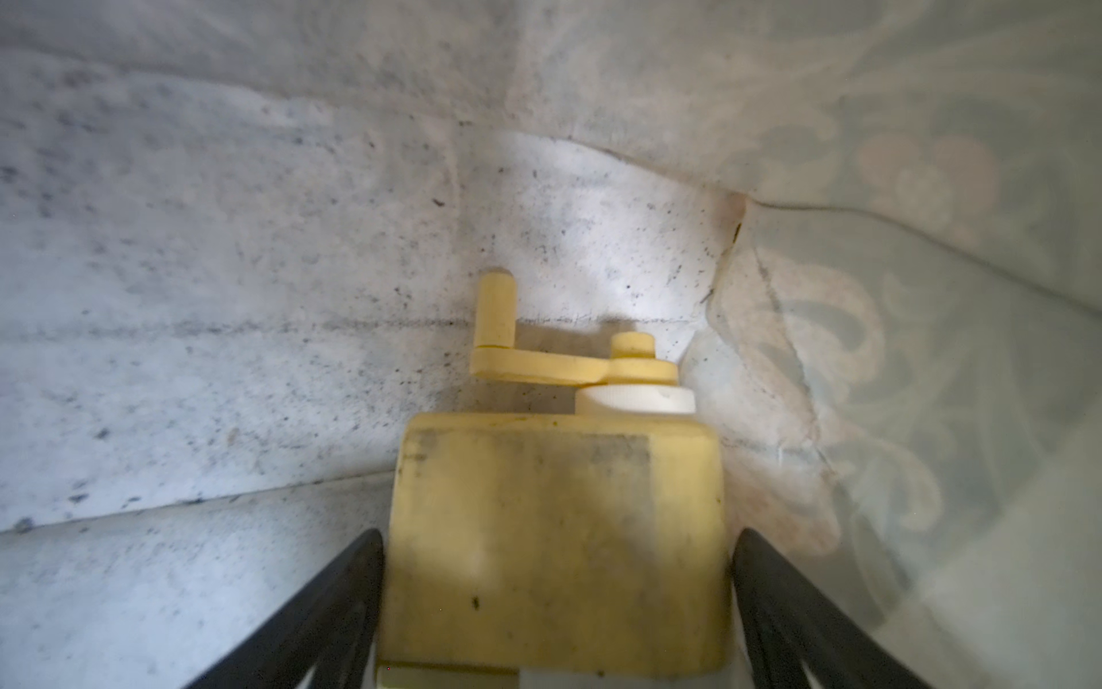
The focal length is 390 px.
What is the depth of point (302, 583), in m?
0.112
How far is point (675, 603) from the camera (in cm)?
8.6
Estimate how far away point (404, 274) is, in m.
0.116
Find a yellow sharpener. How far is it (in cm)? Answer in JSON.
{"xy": [557, 549], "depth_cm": 8.9}
